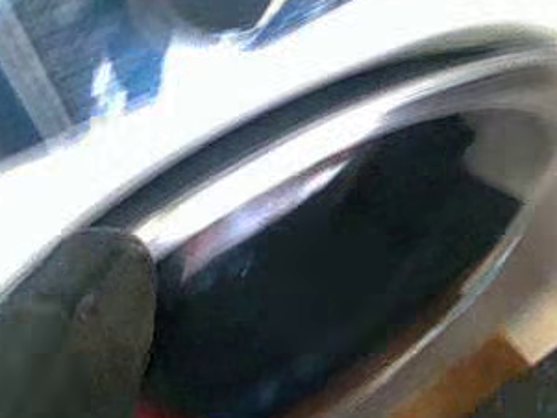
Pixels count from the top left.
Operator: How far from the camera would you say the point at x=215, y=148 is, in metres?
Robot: 0.289 metres.
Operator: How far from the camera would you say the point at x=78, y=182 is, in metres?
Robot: 0.266 metres.
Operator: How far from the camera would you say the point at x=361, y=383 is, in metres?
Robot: 0.696 metres.
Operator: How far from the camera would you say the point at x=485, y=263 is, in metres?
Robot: 0.644 metres.
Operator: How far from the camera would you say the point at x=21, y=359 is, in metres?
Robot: 0.070 metres.
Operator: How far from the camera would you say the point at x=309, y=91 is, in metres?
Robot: 0.302 metres.
